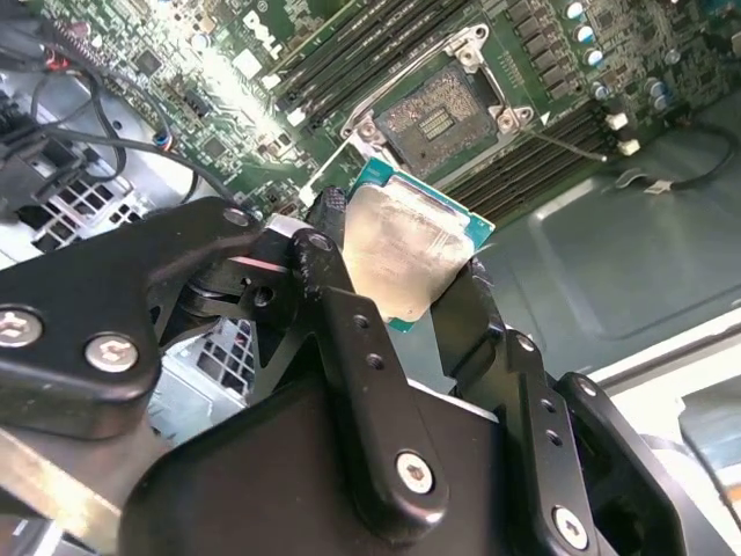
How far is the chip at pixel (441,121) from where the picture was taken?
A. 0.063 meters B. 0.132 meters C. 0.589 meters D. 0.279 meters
D. 0.279 meters
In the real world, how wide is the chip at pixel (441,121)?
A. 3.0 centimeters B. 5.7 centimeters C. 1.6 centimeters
B. 5.7 centimeters
